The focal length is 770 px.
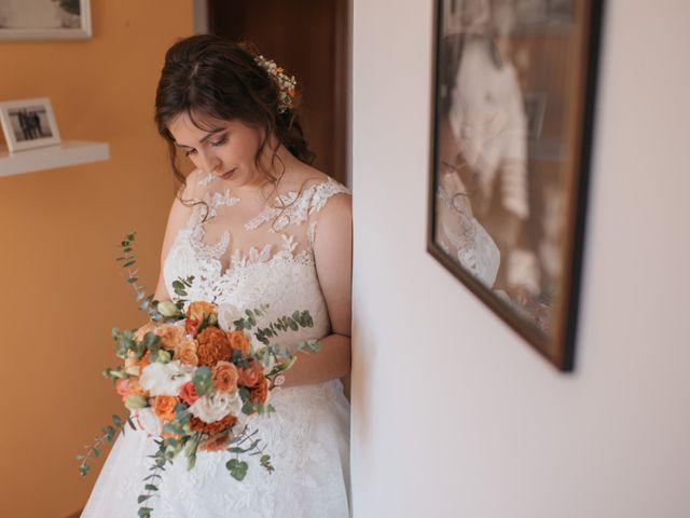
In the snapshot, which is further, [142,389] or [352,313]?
[352,313]

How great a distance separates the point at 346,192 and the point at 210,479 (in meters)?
0.73

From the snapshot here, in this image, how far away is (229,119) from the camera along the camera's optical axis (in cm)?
175

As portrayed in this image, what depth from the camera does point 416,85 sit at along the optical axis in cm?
101

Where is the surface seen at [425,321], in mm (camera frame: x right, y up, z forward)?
(107, -82, 1022)

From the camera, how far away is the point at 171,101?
5.75 feet

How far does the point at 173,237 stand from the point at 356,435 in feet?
2.66

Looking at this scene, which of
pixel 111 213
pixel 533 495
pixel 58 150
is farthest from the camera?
pixel 111 213

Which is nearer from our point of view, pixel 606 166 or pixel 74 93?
pixel 606 166

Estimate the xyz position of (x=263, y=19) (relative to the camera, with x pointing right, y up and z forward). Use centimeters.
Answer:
(-44, 129, 415)

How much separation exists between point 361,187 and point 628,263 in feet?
3.04

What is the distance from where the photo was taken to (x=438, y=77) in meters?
0.88

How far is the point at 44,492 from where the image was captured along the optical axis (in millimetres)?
2707

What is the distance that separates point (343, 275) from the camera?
178 centimetres

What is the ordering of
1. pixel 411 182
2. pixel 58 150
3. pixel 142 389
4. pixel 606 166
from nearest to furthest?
1. pixel 606 166
2. pixel 411 182
3. pixel 142 389
4. pixel 58 150

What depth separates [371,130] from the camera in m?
1.30

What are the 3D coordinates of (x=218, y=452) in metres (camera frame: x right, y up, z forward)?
(-0.29, -0.44, 1.76)

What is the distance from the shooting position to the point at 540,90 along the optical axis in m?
0.61

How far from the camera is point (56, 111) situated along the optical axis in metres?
2.52

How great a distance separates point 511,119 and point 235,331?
0.86 metres

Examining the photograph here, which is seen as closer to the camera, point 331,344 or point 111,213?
point 331,344

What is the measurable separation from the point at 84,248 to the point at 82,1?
0.82 metres

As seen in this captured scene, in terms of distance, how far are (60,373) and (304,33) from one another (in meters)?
2.45
